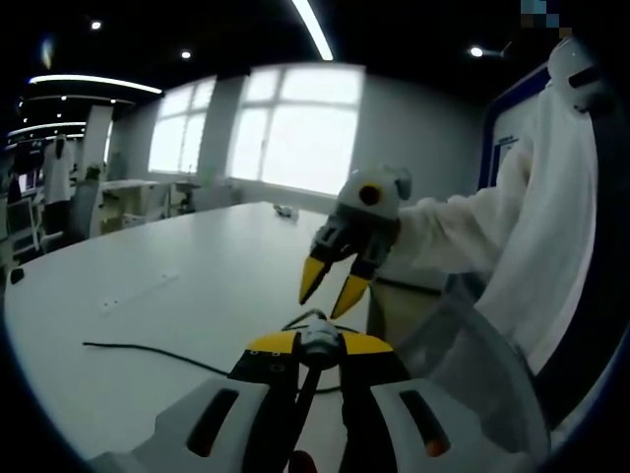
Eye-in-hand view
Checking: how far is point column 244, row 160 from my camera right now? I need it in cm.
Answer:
256.9 cm
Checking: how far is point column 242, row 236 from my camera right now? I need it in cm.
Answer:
101.7 cm
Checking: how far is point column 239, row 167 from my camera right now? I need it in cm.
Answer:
260.9 cm
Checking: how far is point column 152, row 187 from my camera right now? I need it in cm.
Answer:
233.8 cm
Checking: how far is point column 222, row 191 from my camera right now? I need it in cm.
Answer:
165.0 cm
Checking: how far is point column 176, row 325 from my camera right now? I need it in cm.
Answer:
35.6 cm
